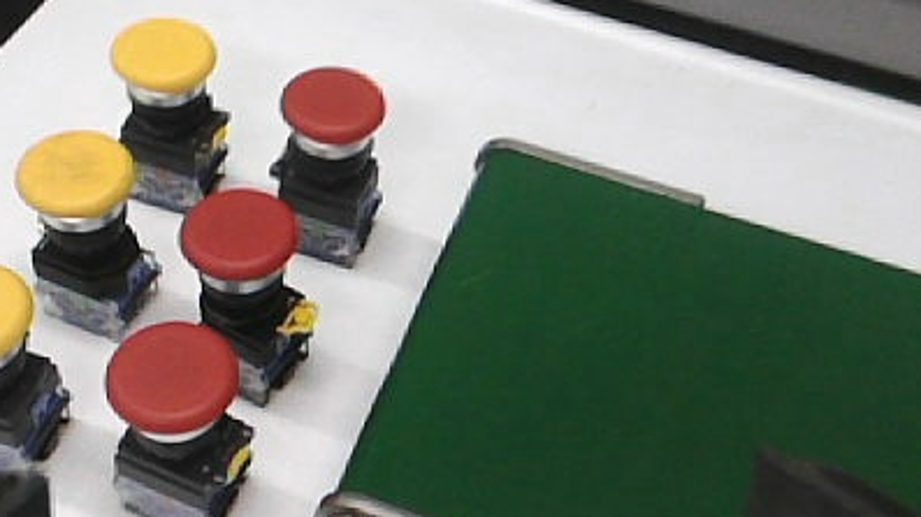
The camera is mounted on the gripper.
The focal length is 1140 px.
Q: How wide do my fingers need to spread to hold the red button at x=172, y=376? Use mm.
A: ~37 mm
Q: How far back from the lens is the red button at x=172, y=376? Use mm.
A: ~327 mm
